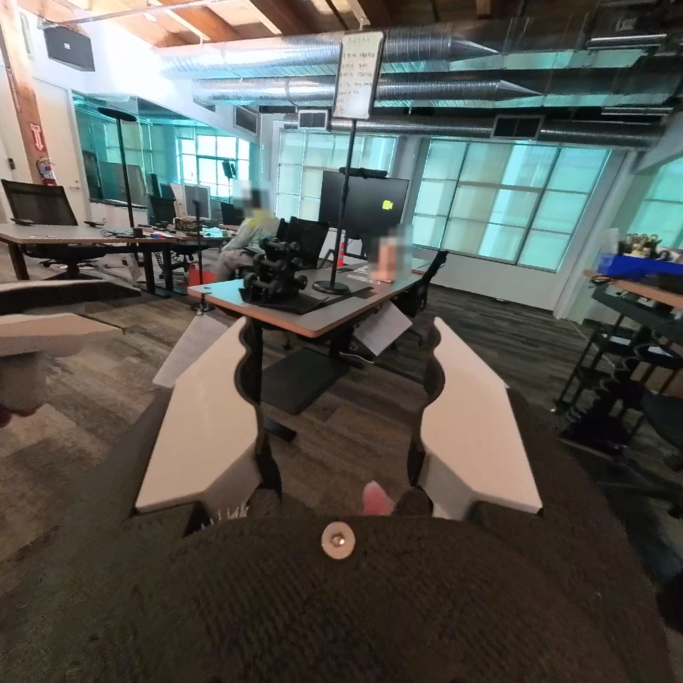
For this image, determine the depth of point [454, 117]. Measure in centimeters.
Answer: 493.1 cm.
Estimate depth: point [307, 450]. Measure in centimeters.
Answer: 149.8 cm.
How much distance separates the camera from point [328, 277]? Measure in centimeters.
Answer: 224.4 cm.
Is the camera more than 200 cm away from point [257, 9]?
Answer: Yep.
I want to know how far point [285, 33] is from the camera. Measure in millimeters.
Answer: 3744 mm.
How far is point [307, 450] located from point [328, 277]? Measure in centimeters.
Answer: 130.9 cm.
